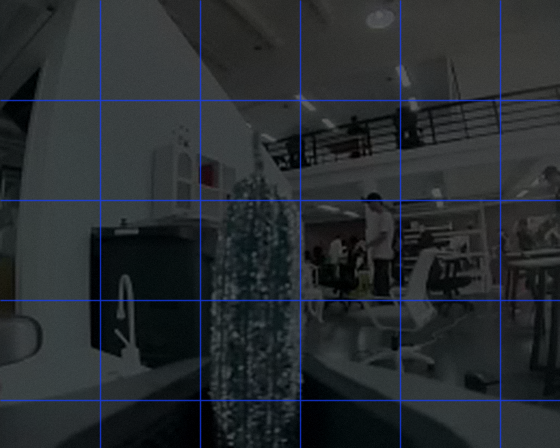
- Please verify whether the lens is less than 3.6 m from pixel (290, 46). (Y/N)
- N
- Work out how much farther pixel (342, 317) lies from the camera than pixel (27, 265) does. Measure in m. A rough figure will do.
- 3.0 m
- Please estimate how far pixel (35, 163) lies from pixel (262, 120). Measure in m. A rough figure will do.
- 6.1 m
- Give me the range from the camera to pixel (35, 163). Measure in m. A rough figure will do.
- 1.2 m
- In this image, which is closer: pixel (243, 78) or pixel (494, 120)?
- pixel (494, 120)
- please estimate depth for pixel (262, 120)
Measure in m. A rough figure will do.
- 6.9 m
